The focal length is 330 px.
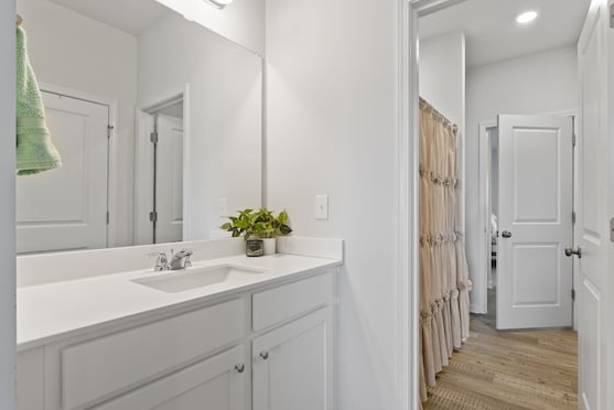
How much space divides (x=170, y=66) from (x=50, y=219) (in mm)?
813

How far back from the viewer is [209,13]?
1694mm

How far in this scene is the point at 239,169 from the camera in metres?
1.87

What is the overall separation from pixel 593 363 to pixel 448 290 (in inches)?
43.5

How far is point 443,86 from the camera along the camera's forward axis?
321 centimetres

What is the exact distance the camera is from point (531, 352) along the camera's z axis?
2.47 metres

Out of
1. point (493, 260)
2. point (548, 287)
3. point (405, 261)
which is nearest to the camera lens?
point (405, 261)

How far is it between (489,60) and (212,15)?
3160 millimetres

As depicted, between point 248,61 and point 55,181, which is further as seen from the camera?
point 248,61

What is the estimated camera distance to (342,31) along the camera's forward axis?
165 centimetres

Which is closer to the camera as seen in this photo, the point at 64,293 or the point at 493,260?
the point at 64,293

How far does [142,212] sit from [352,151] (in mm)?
984

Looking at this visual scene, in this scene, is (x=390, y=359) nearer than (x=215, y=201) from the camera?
Yes

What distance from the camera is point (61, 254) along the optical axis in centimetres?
123

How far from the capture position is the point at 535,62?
335 centimetres

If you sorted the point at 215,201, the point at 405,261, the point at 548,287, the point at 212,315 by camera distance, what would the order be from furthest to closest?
the point at 548,287 → the point at 215,201 → the point at 405,261 → the point at 212,315

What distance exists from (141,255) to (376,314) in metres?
1.07

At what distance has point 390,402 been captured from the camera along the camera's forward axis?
145 cm

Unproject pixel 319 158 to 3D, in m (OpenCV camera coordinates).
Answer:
(0.07, -0.24, 1.73)

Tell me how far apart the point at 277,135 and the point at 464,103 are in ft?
8.16

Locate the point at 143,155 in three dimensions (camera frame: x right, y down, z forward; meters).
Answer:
(-0.70, -0.21, 1.48)

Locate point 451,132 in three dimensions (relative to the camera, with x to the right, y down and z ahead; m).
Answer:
(1.23, -0.61, 2.75)

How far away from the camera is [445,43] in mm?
3180
